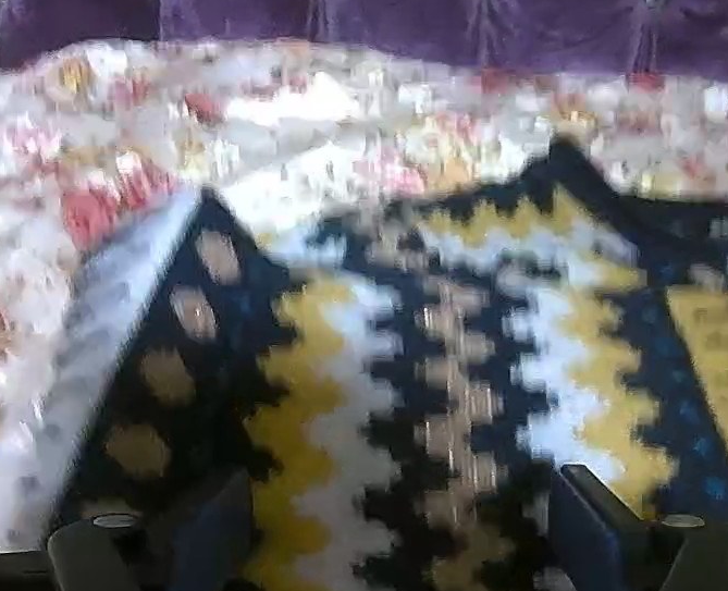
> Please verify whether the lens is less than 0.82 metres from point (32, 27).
Yes
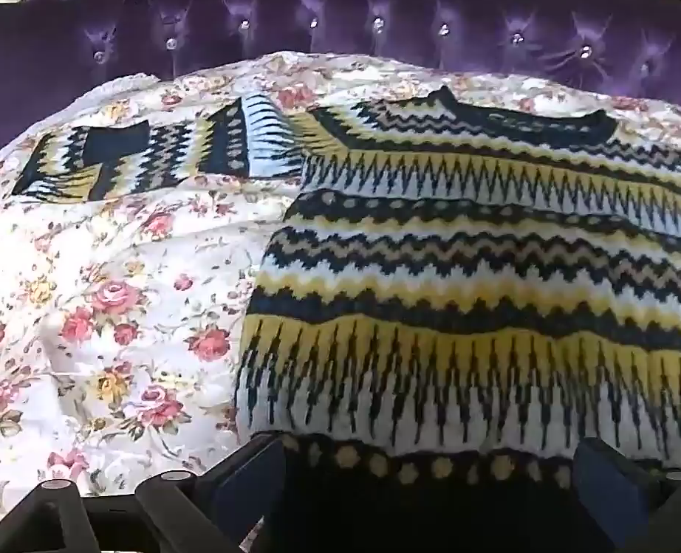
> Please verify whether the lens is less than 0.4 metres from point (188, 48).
No
